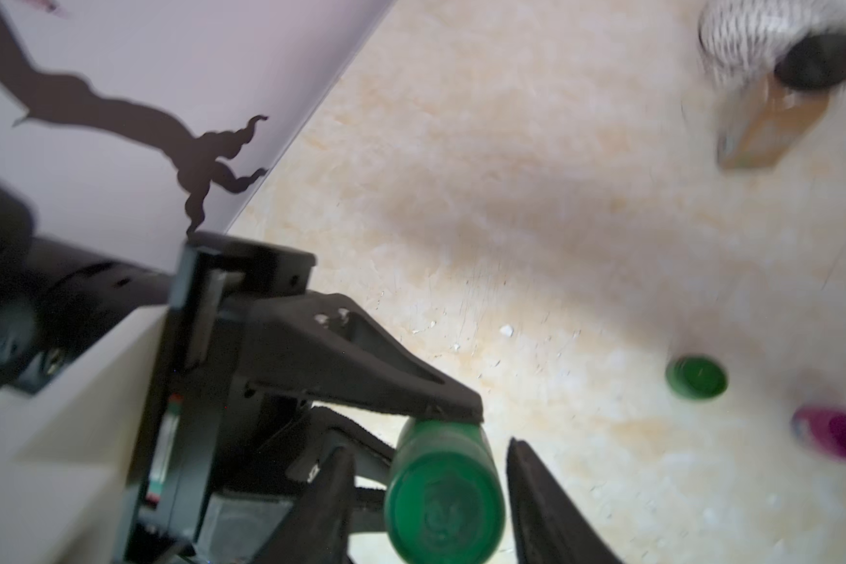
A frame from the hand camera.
tip-to-lid offset (centimeters; count right and up and forward as positive): [0.3, -0.3, -1.2]
side offset from the jaws to the green paint jar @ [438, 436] (centimeters; count right as positive): 0.2
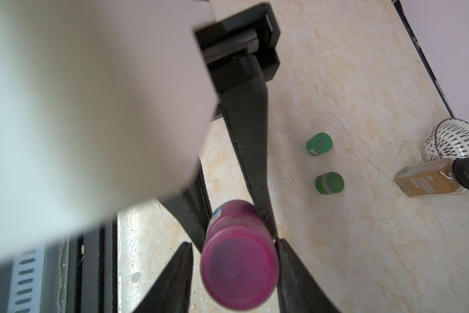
side offset from the jaws to the ground cinnamon jar @ [428, 181] (centimeters; count right as positive): 32.0
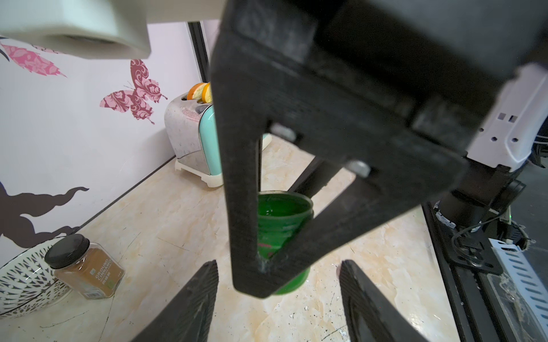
side offset from the jaws to the brown spice jar @ [89, 267] (centimeters; use signs: + is right): -27.1
